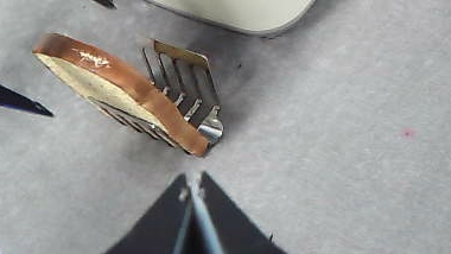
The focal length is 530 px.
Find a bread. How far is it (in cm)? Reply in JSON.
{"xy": [97, 76], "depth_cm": 35.7}
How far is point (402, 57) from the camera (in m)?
0.450
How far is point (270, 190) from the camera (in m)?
0.421
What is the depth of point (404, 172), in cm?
39.6
